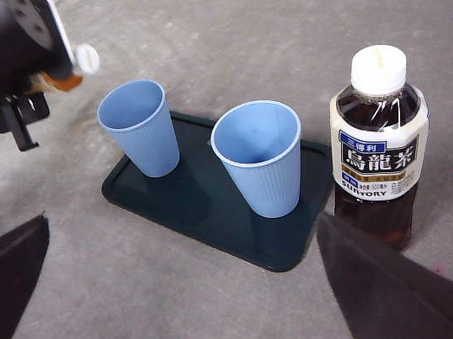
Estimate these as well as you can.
Gripper needs to go left or right to reach the tray at (196, 201)? Reply in plain English.
Answer:
I'd say right.
Figure out whether the bottle at (378, 116) lies left or right of the hand. Reply in plain English.
Answer:
I'm going with right.
what's the side-to-side gap from the fingers to the cup at (255, 137)
Use cm. Reply in plain English.
Answer:
Best guess: 8 cm to the right.
Question for the scene: gripper goes 20 cm ahead in its facing direction — is the bottle at (378, 116) still beyond it? True or false?
Answer:
false
Can you tell how far the cup at (255, 137) is from the camera, in cm? Reply in plain English.
Answer:
Close to 41 cm.
